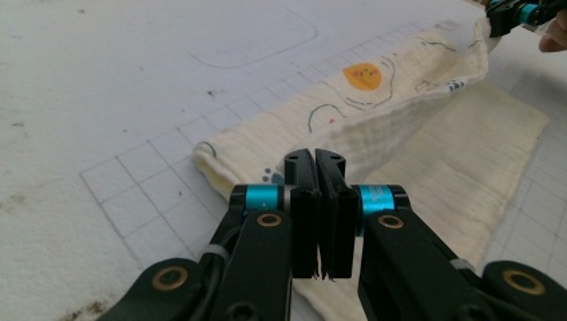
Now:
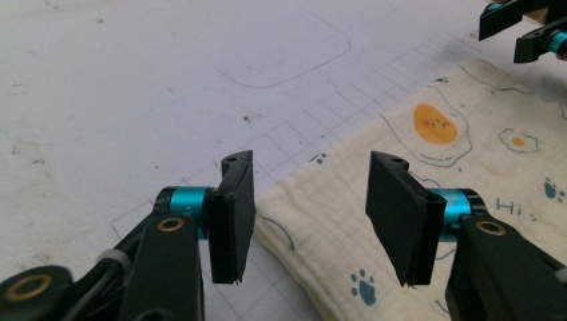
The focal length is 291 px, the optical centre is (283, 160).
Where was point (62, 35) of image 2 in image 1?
[45, 23]
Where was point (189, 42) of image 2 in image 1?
[163, 29]
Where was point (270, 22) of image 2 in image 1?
[242, 13]
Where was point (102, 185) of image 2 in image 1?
[74, 144]
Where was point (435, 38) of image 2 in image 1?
[400, 28]
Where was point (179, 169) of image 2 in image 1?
[145, 132]
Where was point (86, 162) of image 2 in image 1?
[61, 126]
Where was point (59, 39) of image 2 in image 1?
[42, 26]
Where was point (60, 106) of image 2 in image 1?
[41, 81]
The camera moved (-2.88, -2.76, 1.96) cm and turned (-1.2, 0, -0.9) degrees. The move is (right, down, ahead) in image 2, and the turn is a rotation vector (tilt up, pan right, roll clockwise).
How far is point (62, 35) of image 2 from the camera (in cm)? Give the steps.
Same point in image 1: (45, 23)
Lens distortion: small
Without the rotation = (45, 23) rotated by (1.2, 0, 0.9) degrees = (45, 12)
Disparity in y = 12 - 35 = -23 px
Pixels from centre = 12 - 160 = -148 px
Depth = (focal length · move down - pixels from centre · move ahead) / disparity = (291 · (-2.76) - (-148) · 1.96) / (-23) = (-803.16 - (-290.08)) / (-23) = -513.08 / (-23) = 22.3 cm
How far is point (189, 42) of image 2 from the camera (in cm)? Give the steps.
Same point in image 1: (163, 29)
Lens distortion: small
Without the rotation = (163, 29) rotated by (1.2, 0, 0.9) degrees = (164, 20)
Disparity in x = 164 - 189 = -25 px
Pixels from centre = 164 - 283 = -119 px
Depth = (focal length · move right - pixels from centre · move ahead) / disparity = (291 · (-2.88) - (-119) · 1.96) / (-25) = (-838.08 - (-233.24)) / (-25) = -604.84 / (-25) = 24.2 cm
